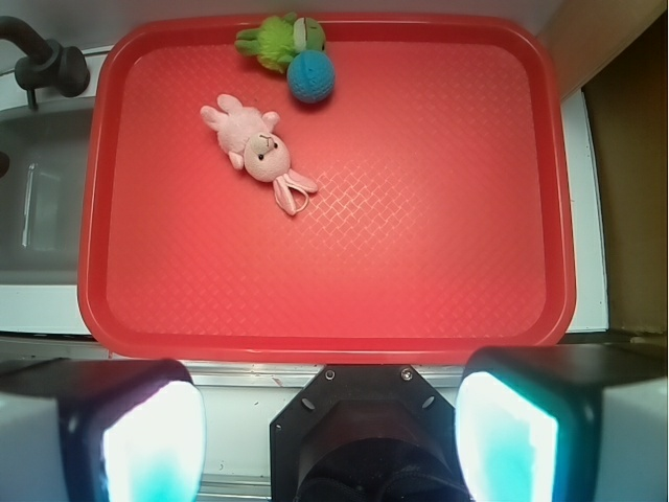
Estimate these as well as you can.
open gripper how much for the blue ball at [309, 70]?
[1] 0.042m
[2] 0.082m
[1]
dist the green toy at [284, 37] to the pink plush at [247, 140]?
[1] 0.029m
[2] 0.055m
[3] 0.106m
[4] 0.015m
[3]
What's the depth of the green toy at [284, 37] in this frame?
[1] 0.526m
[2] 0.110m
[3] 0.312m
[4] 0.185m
[3]
